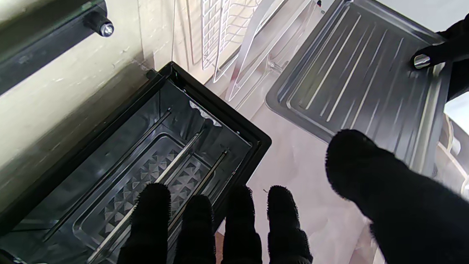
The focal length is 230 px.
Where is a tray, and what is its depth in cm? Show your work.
Position in the image: (350, 86)
Edges: (302, 45), (441, 120)
Span in the image = sqrt((441 - 302)^2 + (120 - 45)^2) = 158 px
Real span: about 16.8 cm
Distance from the camera = focal length * real span / span in the image = 230 * 16.8 / 158 = 24.5 cm
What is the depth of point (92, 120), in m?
0.272
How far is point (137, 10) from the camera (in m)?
0.215
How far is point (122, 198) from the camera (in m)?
0.380
